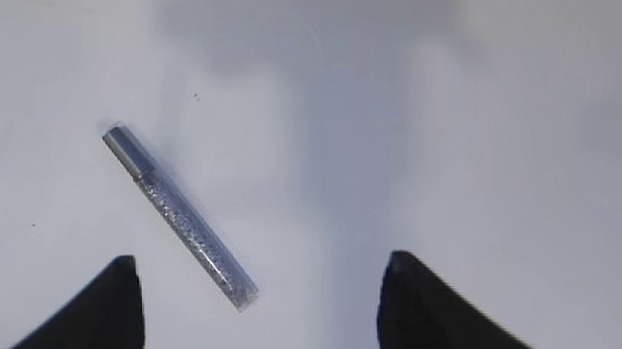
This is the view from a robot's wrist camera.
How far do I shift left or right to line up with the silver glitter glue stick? 1.6 in left
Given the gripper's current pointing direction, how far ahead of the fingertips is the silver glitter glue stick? 6.9 in
